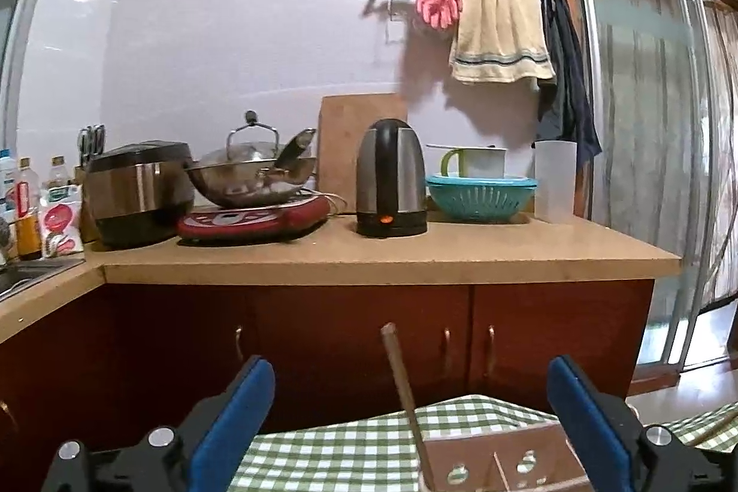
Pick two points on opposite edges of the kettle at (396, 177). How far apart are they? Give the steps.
Actual size ≈ 14.2 cm
Endpoints: (355, 179), (425, 176)
Size in the image = √((425 - 355)² + (179 - 176)²) = 70 px
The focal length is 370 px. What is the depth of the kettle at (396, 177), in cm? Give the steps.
Depth = focal length × actual size / size in the image = 370 × 14.2 / 70 = 75.1 cm
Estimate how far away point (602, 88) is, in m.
1.27
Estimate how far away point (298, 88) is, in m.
1.01
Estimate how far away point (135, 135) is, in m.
1.01
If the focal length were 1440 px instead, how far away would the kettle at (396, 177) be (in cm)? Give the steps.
Depth = focal length × actual size / size in the image = 1440 × 14.2 / 70 = 292.1 cm
